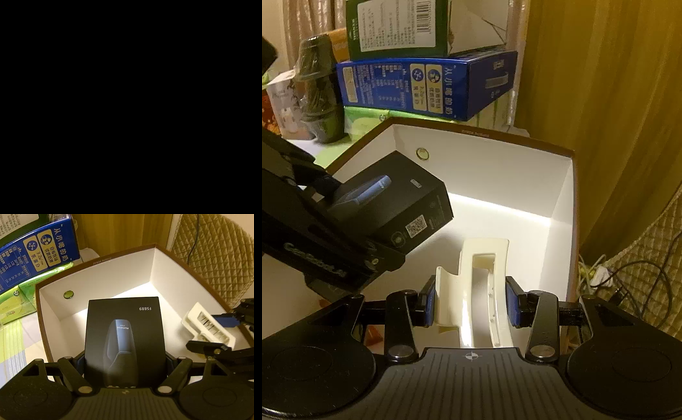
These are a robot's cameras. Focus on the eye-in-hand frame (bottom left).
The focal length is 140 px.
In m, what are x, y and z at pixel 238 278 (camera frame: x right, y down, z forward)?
(0.435, -0.154, 0.381)

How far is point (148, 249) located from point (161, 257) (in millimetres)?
33

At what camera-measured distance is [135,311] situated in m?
0.137

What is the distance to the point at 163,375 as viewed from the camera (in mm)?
111

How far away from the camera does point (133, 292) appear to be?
0.327 meters

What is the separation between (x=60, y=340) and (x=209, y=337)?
0.220 metres

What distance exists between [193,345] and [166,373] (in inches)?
2.30

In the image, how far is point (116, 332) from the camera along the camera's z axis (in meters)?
0.128

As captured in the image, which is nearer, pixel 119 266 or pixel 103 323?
pixel 103 323

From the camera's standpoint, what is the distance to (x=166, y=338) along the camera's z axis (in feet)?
0.868

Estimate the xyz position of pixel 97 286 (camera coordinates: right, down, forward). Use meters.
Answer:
(-0.060, -0.062, 0.263)

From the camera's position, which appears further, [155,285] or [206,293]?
[155,285]

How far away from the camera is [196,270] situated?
548mm

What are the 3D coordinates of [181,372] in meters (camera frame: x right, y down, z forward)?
(0.035, 0.035, 0.076)

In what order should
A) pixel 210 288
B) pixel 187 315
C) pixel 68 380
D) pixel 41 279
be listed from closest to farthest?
1. pixel 68 380
2. pixel 187 315
3. pixel 210 288
4. pixel 41 279

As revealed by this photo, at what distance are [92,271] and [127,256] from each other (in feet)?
0.240

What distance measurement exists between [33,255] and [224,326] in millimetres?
335

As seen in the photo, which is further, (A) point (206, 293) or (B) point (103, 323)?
(A) point (206, 293)

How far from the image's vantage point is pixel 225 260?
40.2cm

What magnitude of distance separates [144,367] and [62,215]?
29.4cm

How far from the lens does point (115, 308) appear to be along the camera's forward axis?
5.50 inches

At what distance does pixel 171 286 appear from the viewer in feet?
0.910

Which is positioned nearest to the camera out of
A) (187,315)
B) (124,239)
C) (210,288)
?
(187,315)
